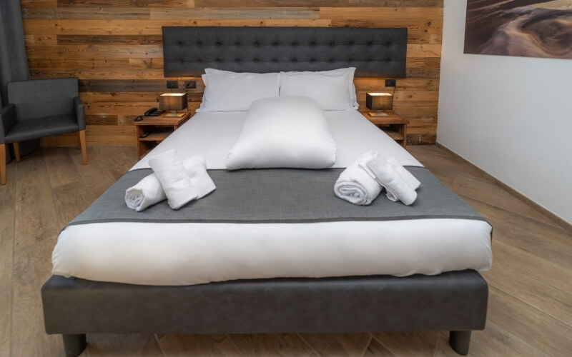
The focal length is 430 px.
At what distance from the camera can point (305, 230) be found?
1402 millimetres

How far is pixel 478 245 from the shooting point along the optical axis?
4.63ft

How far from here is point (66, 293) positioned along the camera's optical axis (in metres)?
1.39

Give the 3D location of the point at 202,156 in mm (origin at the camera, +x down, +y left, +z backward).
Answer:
(-103, 392, -2020)

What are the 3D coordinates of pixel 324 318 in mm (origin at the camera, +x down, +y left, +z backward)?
(464, -126, -1419)

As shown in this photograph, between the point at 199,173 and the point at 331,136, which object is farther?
the point at 331,136

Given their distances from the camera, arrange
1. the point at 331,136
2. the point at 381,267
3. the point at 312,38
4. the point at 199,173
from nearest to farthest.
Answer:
the point at 381,267
the point at 199,173
the point at 331,136
the point at 312,38

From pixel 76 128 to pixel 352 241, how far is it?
122 inches

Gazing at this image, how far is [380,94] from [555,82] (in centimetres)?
137

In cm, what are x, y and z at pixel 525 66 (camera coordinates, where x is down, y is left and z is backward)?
(-74, -157, -282)

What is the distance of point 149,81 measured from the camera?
13.3 feet

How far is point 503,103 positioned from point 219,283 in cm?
264

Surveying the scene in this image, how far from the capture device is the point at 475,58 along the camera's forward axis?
3.49 meters

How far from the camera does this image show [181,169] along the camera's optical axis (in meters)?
1.61

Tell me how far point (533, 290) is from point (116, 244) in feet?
5.68

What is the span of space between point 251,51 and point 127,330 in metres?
2.91

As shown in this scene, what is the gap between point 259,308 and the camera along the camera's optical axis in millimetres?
1411

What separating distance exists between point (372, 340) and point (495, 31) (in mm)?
2557

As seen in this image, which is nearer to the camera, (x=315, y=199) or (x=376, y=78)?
(x=315, y=199)

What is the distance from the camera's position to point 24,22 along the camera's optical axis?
3.96 metres

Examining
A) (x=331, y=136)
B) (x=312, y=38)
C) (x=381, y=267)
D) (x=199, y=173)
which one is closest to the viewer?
(x=381, y=267)

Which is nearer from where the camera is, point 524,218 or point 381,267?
point 381,267

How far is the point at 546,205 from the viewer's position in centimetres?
266
